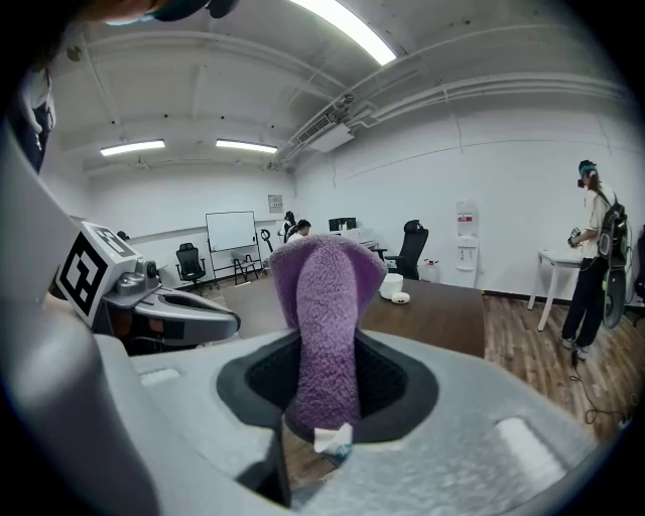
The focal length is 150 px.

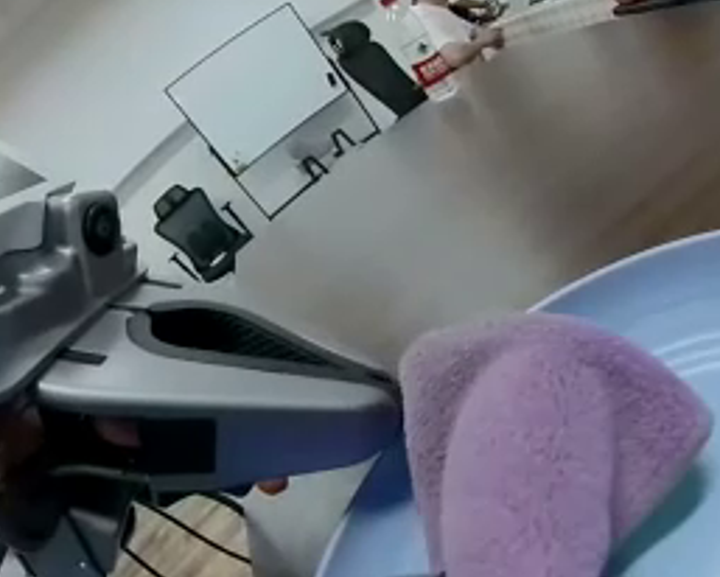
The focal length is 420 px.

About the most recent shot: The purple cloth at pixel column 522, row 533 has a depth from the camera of 0.07 m.
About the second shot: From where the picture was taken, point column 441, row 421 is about 0.11 m away.
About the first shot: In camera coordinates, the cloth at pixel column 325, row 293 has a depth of 0.09 m.
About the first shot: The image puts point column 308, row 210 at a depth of 4.79 m.
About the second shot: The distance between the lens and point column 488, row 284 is 0.24 m.
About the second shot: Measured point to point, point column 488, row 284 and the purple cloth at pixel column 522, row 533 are 0.18 m apart.
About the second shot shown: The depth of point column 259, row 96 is 3.81 m.
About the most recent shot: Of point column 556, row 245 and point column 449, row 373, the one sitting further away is point column 556, row 245.
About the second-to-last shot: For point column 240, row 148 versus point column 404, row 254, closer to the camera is point column 404, row 254.
